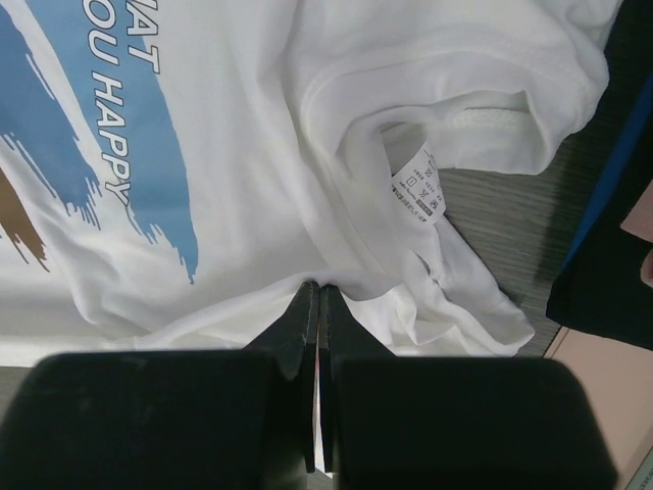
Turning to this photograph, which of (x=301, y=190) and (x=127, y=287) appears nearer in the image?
(x=301, y=190)

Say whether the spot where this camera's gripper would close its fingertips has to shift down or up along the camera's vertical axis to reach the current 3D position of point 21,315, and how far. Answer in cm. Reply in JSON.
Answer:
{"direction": "down", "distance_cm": 2.1}

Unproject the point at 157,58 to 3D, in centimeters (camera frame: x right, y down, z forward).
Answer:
(-6.8, -7.4, 15.8)

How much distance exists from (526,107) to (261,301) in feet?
0.428

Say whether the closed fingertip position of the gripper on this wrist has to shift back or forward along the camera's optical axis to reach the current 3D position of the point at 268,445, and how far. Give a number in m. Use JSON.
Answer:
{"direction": "back", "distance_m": 0.111}

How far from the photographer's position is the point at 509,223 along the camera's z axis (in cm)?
17.3

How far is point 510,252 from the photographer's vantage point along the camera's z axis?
7.07 inches

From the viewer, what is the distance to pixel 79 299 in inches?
7.99

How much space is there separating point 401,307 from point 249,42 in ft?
0.407

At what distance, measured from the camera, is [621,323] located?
6.04 inches

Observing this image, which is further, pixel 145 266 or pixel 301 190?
pixel 145 266

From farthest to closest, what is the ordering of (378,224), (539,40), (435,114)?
(378,224), (435,114), (539,40)

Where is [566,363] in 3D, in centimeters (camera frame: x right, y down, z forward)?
(12.3, 6.1, 20.3)

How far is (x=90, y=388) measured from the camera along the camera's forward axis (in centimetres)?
3.3

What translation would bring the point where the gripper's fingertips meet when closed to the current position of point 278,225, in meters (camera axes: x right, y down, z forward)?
(-0.020, -0.027, 0.034)

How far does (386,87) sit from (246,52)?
54 mm

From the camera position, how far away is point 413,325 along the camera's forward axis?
0.592ft

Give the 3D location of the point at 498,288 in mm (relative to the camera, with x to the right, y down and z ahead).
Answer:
(79, 20, 185)

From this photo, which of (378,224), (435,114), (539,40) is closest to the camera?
(539,40)

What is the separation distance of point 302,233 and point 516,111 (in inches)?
3.92

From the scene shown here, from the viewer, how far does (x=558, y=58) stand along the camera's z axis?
5.03 inches

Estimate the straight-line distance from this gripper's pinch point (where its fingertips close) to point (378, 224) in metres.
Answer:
0.044

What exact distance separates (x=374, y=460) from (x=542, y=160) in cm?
14.7

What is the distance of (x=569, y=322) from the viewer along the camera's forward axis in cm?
16.5

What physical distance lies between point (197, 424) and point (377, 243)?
151 mm

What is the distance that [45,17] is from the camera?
0.509ft

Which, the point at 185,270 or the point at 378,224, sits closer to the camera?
the point at 378,224
